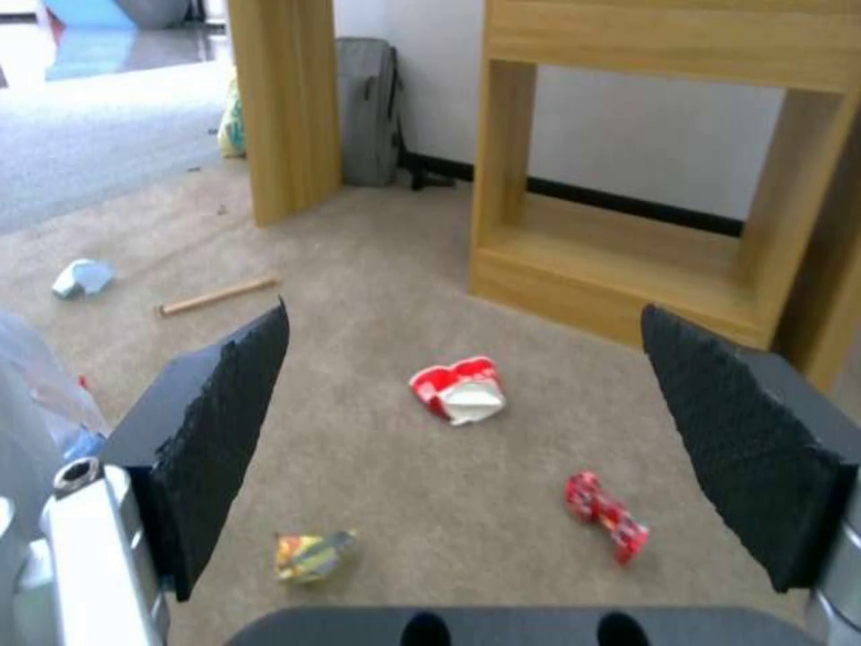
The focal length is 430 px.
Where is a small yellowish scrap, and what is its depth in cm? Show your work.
Position in the image: (310, 552)
Edges: (274, 560), (345, 555)
Size in pixels = √((345 − 274)² + (560 − 555)²) = 71 px
Physical size ≈ 8.3 cm
Distance = focal length × physical size / size in pixels = 430 × 8.3 / 71 = 50.3 cm
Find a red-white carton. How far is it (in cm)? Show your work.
Position in the image: (457, 391)
Edges: (422, 401), (499, 383)
Size in pixels = √((499 − 422)² + (401 − 383)²) = 79 px
Physical size ≈ 13.0 cm
Distance = focal length × physical size / size in pixels = 430 × 13.0 / 79 = 70.8 cm
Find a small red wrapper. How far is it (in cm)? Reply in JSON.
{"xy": [606, 516], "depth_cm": 55.1}
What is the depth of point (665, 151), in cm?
129.6
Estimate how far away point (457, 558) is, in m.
0.546
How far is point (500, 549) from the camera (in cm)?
55.7
